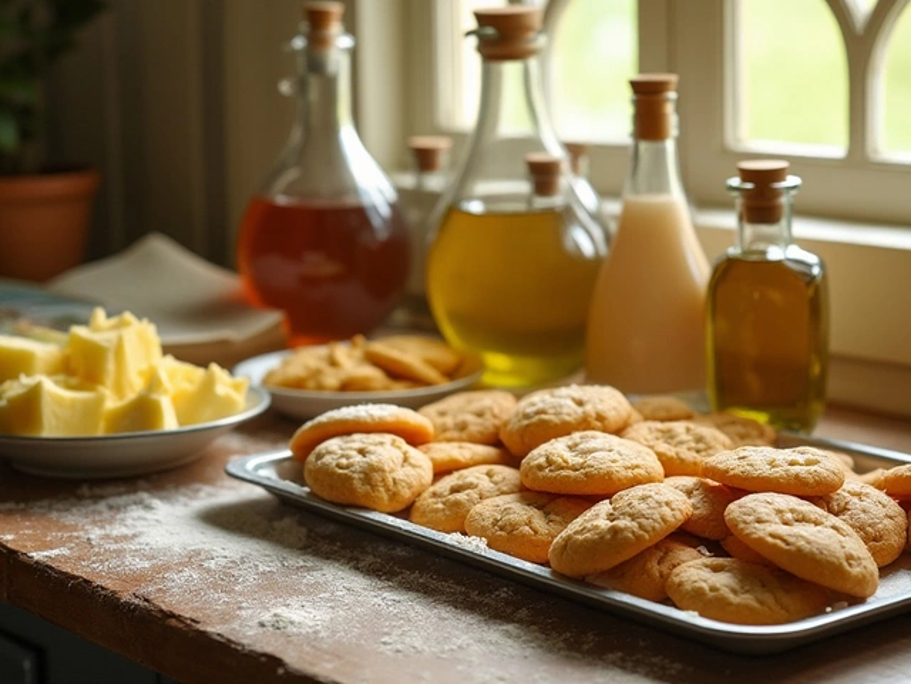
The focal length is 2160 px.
the white ceramic plate at (339, 399) z distance from camera = 1.43 metres.
larger by longest dimension, the glass bottle with amber liquid at (769, 308) vs the glass carafe at (652, 265) = The glass carafe.
real distance the glass carafe at (652, 265) to the white ceramic plate at (339, 399) = 0.23 metres.
the white ceramic plate at (339, 399) max extent = 0.16 metres.
